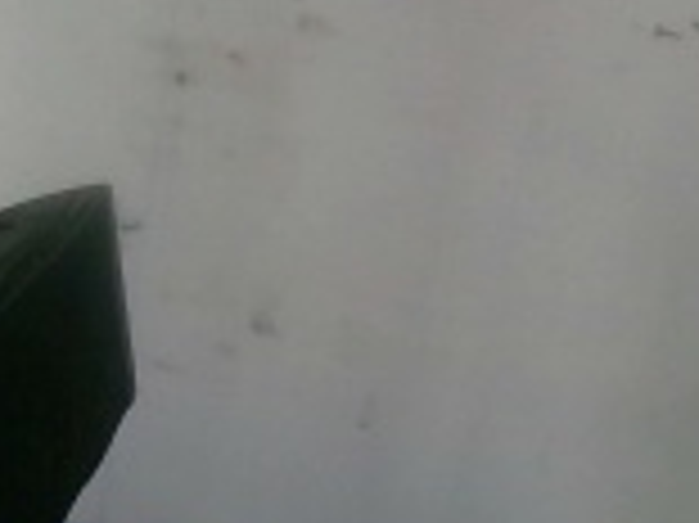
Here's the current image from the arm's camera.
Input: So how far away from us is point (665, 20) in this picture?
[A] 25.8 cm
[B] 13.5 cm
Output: A
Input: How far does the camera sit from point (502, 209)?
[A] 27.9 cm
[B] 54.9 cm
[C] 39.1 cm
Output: A
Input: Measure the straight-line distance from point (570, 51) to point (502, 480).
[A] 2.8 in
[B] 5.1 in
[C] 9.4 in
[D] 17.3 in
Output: B
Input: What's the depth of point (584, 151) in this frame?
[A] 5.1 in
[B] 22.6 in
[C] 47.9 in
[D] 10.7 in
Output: D
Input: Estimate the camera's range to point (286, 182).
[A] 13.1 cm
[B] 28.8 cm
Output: B
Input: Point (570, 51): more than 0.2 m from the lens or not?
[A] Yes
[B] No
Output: A
